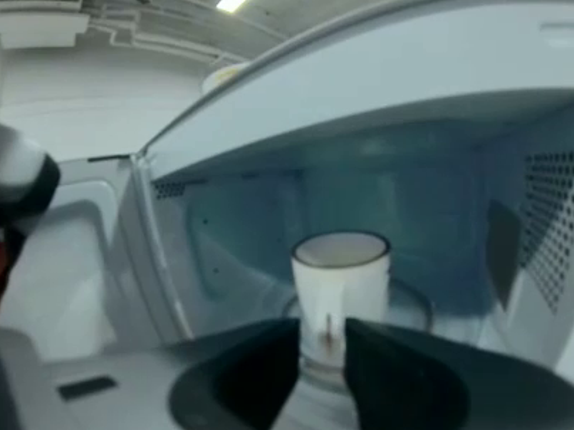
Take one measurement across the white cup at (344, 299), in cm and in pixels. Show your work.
Physical size ≈ 6.5 cm
Edge pixels: (298, 299), (388, 299)
Size in pixels = 388 - 298 = 90 px
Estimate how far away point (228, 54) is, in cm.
247.9
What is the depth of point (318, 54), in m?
0.065
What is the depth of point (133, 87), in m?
2.005
